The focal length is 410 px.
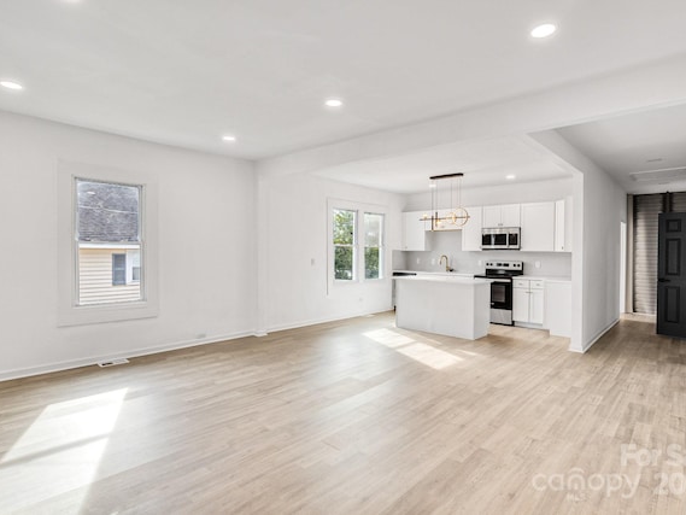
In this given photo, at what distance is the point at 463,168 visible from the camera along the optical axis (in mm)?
6434

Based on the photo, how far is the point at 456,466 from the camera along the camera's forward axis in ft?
8.35

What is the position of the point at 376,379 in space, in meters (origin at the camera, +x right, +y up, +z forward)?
(0.36, -1.27, 4.23)

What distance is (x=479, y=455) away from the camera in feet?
8.77

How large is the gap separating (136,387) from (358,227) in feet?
17.2

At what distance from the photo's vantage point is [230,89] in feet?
11.4

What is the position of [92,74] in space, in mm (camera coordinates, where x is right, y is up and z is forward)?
(-1925, 1410, 3217)

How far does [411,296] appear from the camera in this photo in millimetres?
6821

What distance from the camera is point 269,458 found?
2.67 meters

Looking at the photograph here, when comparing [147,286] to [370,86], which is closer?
[370,86]

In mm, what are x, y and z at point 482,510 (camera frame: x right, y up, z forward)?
(736, -1330, 2110)

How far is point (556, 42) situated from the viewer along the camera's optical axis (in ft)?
8.34

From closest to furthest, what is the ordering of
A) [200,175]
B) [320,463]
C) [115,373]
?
1. [320,463]
2. [115,373]
3. [200,175]

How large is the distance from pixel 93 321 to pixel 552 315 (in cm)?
646

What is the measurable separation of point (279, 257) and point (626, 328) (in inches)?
245

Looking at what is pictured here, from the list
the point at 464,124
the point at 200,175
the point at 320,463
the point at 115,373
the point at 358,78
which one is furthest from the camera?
the point at 200,175

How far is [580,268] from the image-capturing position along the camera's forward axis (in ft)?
17.5

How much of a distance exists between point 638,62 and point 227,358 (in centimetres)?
493

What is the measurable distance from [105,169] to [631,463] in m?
5.74

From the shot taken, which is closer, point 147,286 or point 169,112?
point 169,112

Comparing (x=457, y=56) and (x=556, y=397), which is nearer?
(x=457, y=56)

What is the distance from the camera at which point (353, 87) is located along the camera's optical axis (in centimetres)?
336

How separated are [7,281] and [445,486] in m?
4.57
